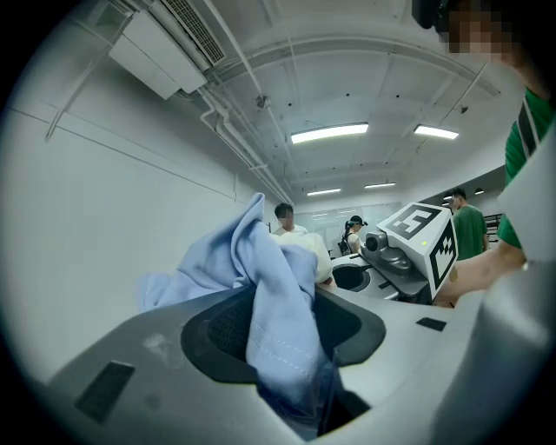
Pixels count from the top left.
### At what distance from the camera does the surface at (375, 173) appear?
The camera is 446 cm from the surface at (375, 173).

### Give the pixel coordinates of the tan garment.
I can't see the tan garment here.

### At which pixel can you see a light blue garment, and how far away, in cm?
(261, 277), 8 cm

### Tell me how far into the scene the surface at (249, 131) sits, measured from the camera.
About 195 cm.

